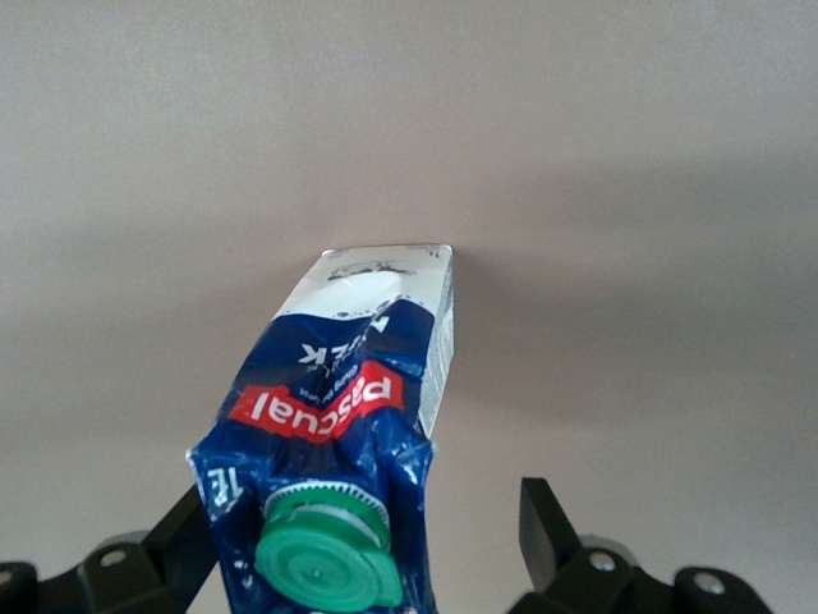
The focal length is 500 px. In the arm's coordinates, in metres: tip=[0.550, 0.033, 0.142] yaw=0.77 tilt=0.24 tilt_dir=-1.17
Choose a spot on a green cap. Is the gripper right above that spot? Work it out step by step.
Green cap: at (322, 550)
Where the gripper would land: (412, 326)
Error right in the picture ≈ -0.005 m
Error up in the picture ≈ 0.025 m, ignoring height (the point only appears below the landing spot because of the viewpoint)
Picture right, in the arm's axes = (cos(yaw), sin(yaw)) = (cos(0.77), sin(0.77)) = (0.718, 0.696)
Picture up, in the arm's axes = (-sin(yaw), cos(yaw)) = (-0.696, 0.718)
Move = error right · picture right + error up · picture up = -0.005 · (0.718, 0.696) + 0.025 · (-0.696, 0.718) = (-0.021, 0.014) m
New position = tip + move = (0.550, 0.033) + (-0.021, 0.014) = (0.529, 0.047) m
Distance to move = √((-0.021)² + 0.014²) = 0.025 m
Lined up (within 0.02 m)? 0.025 ≥ 0.02, so no
